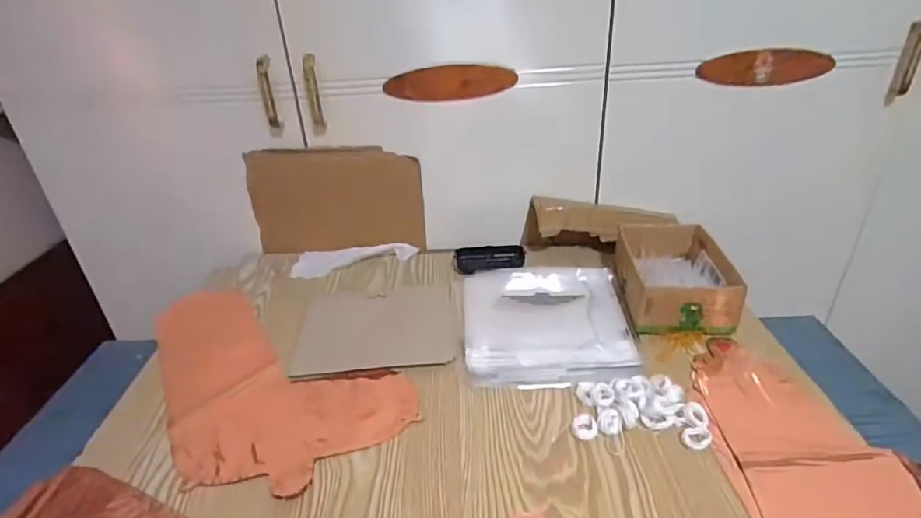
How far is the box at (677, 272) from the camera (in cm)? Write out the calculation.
Edge pixels: (616, 279), (743, 279)
True size: about 17.6 cm
Apparent size = 743 - 616 = 127 px
Focal length: about 520 px
Depth = focal length * true size / apparent size = 520 * 17.6 / 127 = 72.1 cm
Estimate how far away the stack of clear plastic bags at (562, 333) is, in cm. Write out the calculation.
Edge pixels: (464, 342), (634, 337)
True size: about 22.6 cm
Apparent size = sqrt((634 - 464)^2 + (342 - 337)^2) = 170 px
Depth = focal length * true size / apparent size = 520 * 22.6 / 170 = 69.1 cm
